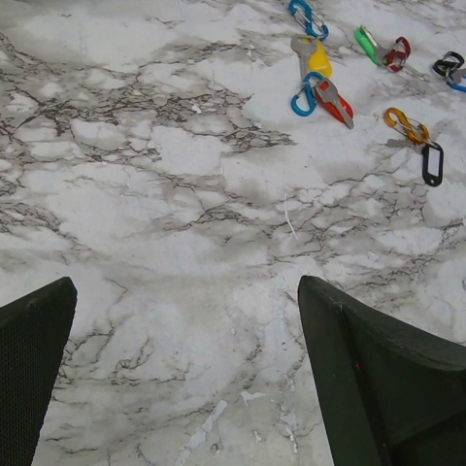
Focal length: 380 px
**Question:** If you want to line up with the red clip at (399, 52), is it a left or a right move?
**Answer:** Right

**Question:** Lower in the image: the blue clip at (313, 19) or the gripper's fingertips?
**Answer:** The gripper's fingertips

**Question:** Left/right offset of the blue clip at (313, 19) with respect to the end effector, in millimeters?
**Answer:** Right: 120 millimeters

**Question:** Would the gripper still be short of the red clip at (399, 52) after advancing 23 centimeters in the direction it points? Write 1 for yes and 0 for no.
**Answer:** 1

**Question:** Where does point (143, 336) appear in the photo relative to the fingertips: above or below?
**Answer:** Below

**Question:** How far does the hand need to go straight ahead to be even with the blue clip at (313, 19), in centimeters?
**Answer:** About 33.6 centimeters

